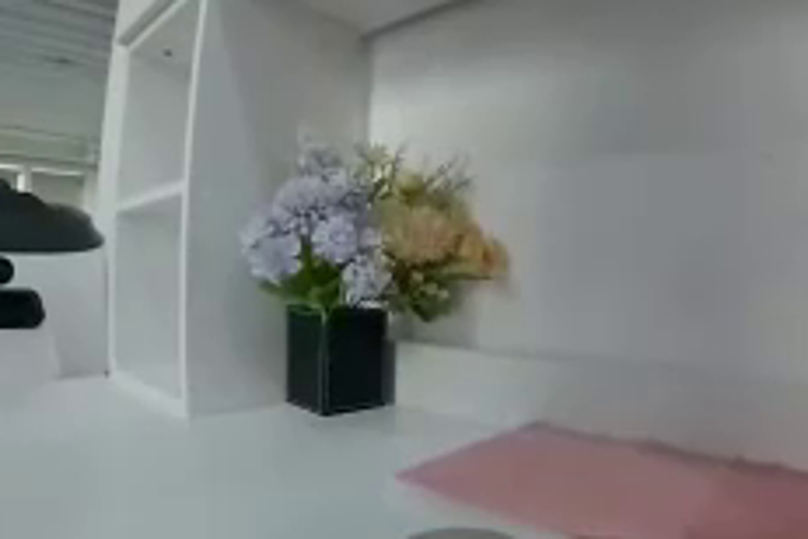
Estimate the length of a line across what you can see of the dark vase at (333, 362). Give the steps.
Physical size ≈ 11.4 cm
Edge pixels: (288, 362), (390, 362)
Apparent size = 390 - 288 = 102 px
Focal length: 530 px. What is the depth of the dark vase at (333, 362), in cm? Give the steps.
Depth = focal length * physical size / apparent size = 530 * 11.4 / 102 = 59.2 cm
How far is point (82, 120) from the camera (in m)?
3.742
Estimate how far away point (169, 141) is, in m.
0.687
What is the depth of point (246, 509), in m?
0.315
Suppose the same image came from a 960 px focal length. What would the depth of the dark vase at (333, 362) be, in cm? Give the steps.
Depth = focal length * physical size / apparent size = 960 * 11.4 / 102 = 107.3 cm
